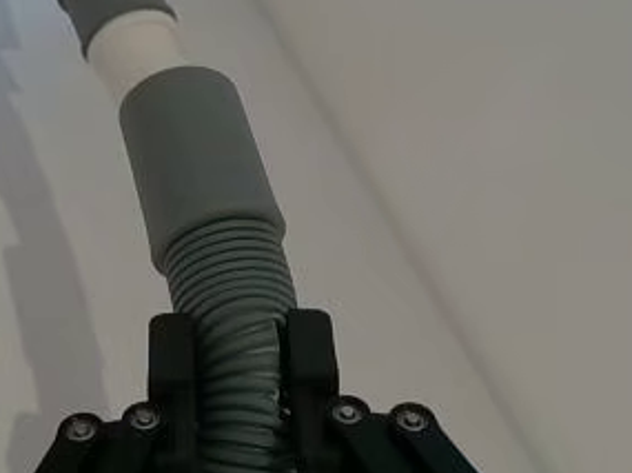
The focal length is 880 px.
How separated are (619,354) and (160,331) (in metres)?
0.510

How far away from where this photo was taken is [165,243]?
0.593ft

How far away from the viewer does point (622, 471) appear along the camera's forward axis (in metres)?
0.598

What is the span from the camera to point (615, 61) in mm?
656

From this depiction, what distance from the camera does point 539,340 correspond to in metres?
0.649

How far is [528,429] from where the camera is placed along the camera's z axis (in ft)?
2.103

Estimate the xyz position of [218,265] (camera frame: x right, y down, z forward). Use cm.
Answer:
(-2.0, 0.6, 17.5)

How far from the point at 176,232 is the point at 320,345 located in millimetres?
40

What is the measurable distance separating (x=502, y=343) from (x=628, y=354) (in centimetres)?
9.0

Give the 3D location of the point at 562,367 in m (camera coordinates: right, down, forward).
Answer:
(0.170, 0.092, 0.635)

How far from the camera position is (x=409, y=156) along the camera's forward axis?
2.462ft

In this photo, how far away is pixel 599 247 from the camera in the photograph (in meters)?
0.637

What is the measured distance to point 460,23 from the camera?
74.3 cm

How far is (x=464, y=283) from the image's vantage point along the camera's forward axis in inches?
27.39

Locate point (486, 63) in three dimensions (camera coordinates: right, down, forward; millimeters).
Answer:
(135, -139, 720)
